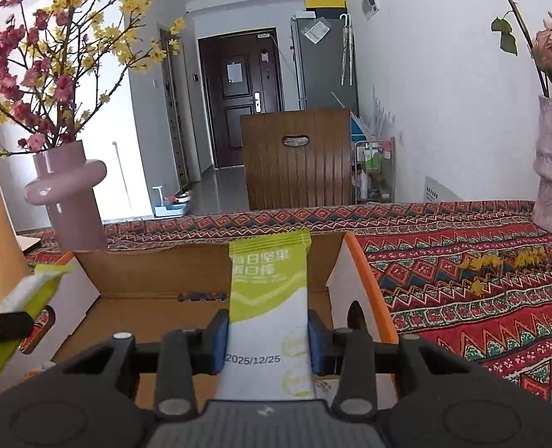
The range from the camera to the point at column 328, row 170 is 1.068 m.
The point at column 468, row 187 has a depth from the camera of 0.962 m.
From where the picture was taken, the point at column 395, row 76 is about 1.581 m away.
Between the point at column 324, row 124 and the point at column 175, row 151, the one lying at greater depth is the point at column 175, row 151.
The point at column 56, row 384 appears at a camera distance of 0.050 m.
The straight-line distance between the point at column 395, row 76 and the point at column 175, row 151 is 2.534 m.
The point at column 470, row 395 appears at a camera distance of 0.050 m.
